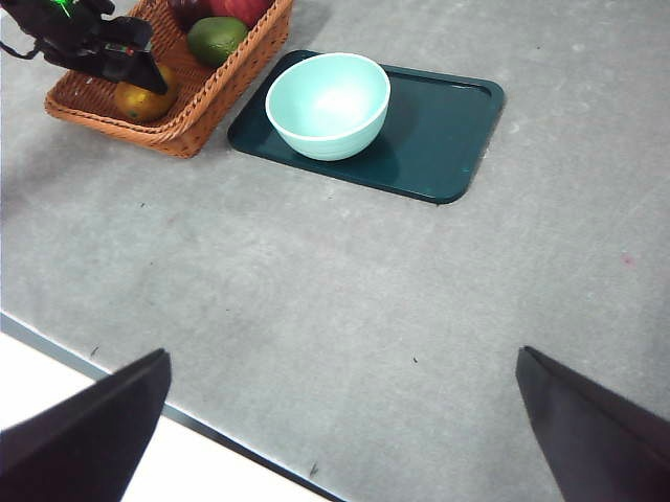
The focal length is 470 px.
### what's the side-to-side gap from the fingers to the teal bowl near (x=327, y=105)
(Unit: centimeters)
left: 1.7 cm

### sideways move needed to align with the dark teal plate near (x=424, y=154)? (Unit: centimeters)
right: 8.0 cm

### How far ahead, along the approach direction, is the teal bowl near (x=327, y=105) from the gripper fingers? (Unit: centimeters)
41.9 cm

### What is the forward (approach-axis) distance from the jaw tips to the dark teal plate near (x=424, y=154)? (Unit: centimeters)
36.3 cm

